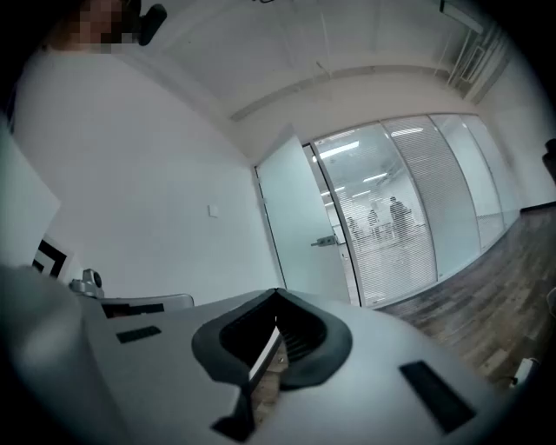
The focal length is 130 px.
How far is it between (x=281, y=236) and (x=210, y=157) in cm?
115.6

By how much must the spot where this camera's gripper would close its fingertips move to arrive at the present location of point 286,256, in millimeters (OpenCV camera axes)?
(100, 359, 1447)

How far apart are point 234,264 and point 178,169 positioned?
815mm

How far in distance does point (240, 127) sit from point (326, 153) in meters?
1.721

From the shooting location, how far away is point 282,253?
1.607 metres

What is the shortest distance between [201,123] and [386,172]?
2.197 m

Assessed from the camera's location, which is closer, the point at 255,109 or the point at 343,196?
the point at 343,196

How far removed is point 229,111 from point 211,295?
8.493ft

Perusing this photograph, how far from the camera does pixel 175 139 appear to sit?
72.2cm

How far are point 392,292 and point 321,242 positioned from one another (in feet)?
3.937

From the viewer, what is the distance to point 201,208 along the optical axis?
0.849 meters

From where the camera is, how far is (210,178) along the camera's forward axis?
1.012 meters

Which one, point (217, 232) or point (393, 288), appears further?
point (393, 288)

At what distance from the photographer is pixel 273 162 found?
155.9cm

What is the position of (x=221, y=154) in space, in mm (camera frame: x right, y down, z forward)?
(-619, -740, 1252)

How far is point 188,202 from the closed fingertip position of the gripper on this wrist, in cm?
88.9

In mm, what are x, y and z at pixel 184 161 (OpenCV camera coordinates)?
(-680, -446, 777)

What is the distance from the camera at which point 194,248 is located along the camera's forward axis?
0.704m

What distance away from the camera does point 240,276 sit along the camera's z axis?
0.995 metres

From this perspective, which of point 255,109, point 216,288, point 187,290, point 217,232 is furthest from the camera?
point 255,109

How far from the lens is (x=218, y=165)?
116.2 cm

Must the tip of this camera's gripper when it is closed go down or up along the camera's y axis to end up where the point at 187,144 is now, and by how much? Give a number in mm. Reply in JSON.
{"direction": "up", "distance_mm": 673}

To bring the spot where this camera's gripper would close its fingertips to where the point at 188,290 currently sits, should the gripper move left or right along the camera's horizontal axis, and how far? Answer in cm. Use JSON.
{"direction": "left", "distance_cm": 47.8}

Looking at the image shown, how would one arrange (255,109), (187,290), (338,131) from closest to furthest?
1. (187,290)
2. (338,131)
3. (255,109)

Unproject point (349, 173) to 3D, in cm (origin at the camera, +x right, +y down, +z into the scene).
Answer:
(89.7, -62.4, 147.7)

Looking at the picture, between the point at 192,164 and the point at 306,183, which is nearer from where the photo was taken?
the point at 192,164

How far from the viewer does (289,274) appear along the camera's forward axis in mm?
1548
